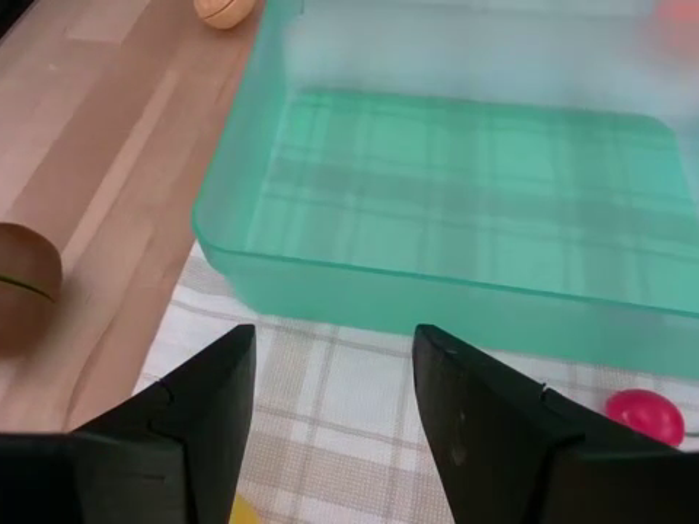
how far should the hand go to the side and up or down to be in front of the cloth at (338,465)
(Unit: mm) 12 right, 91 down
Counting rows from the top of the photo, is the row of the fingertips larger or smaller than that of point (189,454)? Smaller.
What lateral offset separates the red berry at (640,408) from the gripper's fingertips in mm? 137 right
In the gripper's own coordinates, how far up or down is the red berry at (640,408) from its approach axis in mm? 67 down
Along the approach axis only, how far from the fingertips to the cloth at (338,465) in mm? 61
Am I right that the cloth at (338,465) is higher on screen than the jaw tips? No.
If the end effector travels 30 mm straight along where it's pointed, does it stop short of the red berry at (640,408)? Yes.
